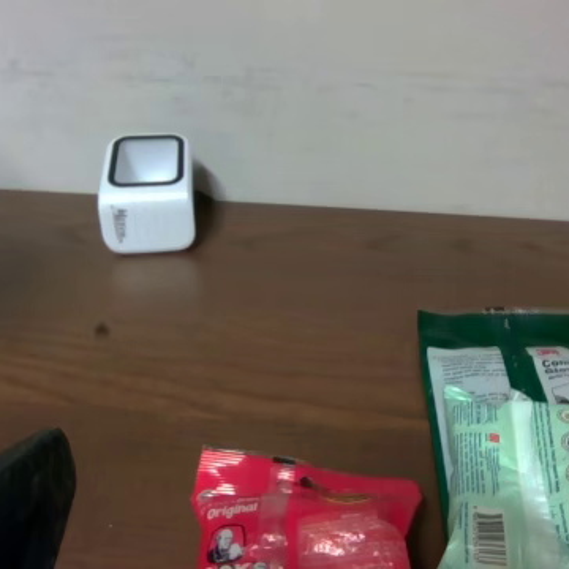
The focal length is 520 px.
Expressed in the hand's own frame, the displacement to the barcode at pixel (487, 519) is 76mm right, 127mm down and 99mm forward.
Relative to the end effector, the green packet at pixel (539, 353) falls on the right.
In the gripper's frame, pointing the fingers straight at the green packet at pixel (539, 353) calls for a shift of 150mm right and 122mm down.
